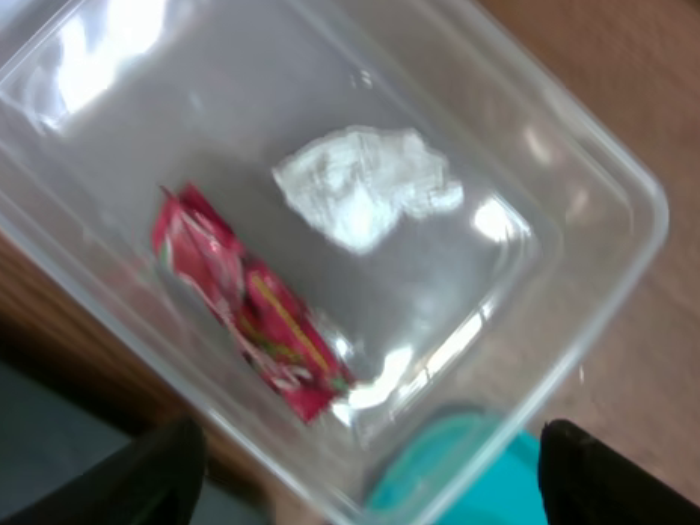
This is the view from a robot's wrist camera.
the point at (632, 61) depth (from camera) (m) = 0.305
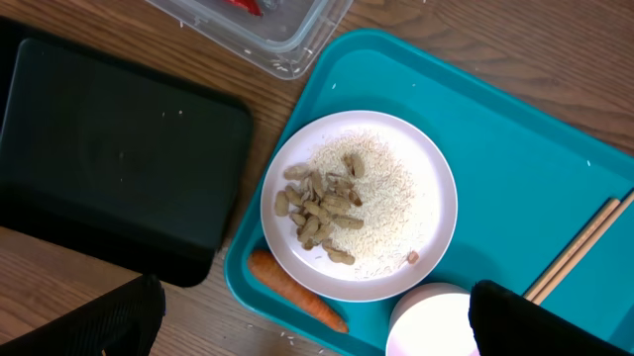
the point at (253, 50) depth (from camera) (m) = 0.308
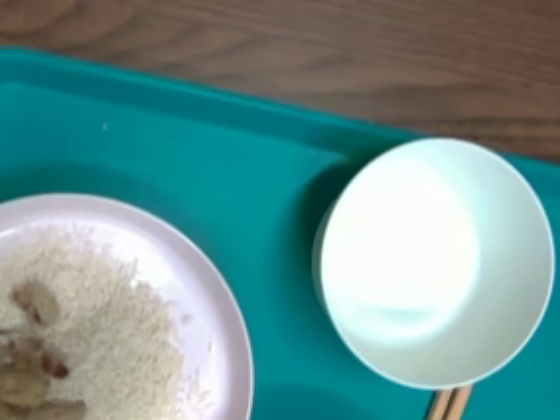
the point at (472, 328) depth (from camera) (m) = 0.351
